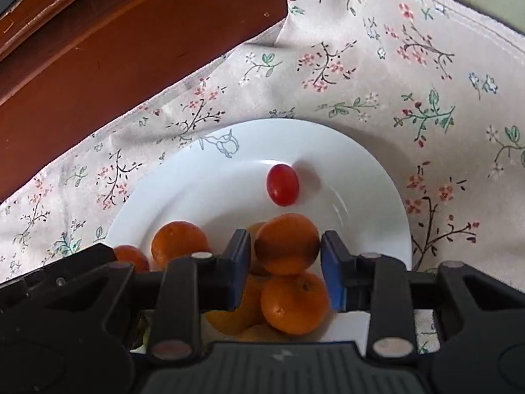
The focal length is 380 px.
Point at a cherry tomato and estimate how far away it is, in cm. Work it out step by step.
Position in the image: (282, 184)
Opposite edges: (283, 163), (283, 206)
Span in the image = 206 - 163 = 43 px
True span: about 2.5 cm
Depth = focal length * true span / span in the image = 380 * 2.5 / 43 = 22.1 cm
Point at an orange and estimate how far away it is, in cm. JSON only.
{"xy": [286, 248], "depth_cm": 13.0}
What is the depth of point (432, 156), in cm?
21.3
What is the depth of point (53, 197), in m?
0.33
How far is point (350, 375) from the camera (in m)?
0.05
